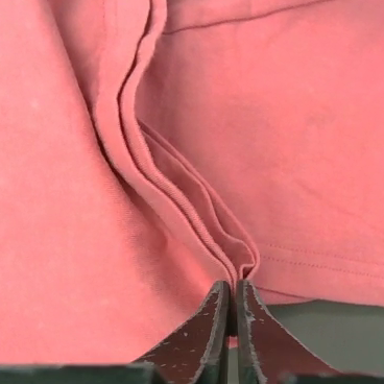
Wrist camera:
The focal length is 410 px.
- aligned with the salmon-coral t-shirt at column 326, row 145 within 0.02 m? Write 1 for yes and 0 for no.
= 0
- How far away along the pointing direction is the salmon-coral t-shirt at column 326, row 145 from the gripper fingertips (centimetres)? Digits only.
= 9.0
